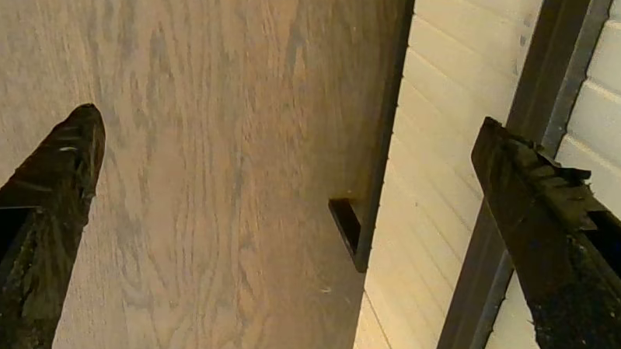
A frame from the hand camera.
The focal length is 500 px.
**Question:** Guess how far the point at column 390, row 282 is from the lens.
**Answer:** I'd estimate 38.7 cm.

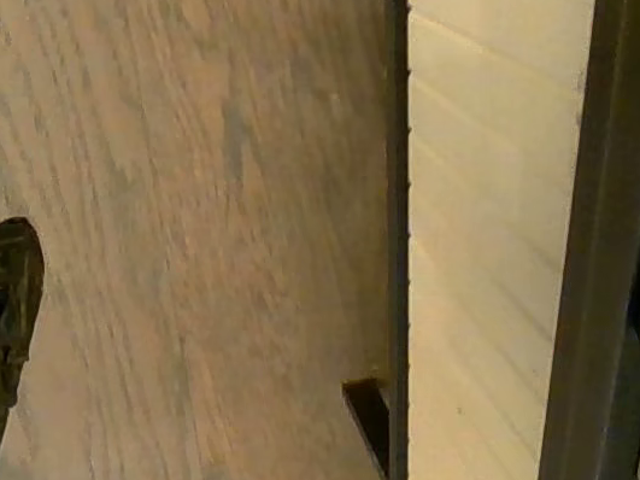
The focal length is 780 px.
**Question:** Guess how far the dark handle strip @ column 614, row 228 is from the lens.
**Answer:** I'd estimate 13.6 cm.

